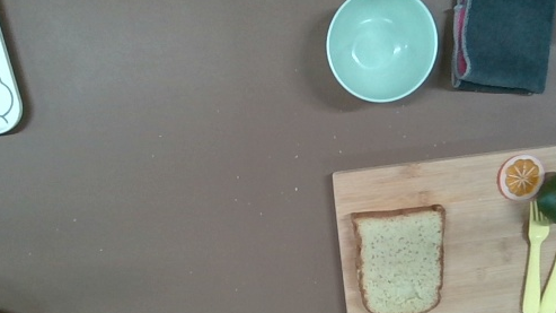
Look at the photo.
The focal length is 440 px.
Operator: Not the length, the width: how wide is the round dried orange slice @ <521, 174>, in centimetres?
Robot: 5 cm.
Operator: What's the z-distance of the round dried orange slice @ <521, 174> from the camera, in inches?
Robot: 21 in.
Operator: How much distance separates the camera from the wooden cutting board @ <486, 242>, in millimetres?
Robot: 559 mm.
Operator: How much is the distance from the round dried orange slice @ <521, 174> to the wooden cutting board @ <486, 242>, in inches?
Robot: 4 in.
